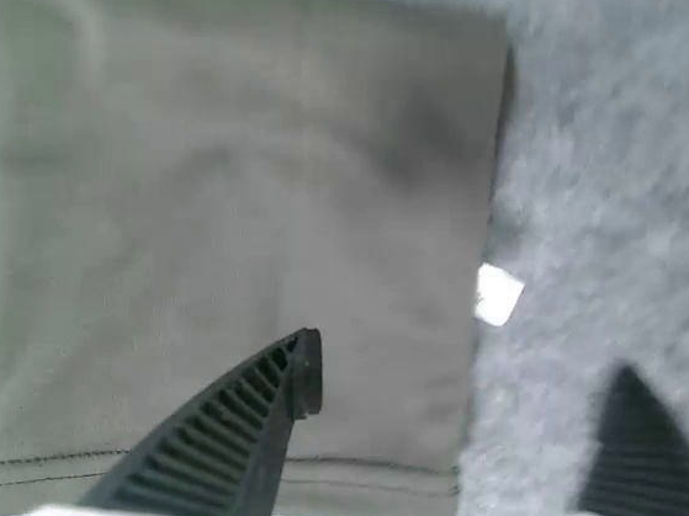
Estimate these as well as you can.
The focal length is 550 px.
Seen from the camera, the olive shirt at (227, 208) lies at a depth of 7.4 inches.
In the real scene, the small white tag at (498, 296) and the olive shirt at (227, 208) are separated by 3.8 inches, point to point.
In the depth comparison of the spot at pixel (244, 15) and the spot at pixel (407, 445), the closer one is the spot at pixel (244, 15).
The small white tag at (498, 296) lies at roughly 7.2 inches from the camera.
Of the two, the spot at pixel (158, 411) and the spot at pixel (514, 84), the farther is the spot at pixel (158, 411).
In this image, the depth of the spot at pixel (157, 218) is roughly 7.6 inches.
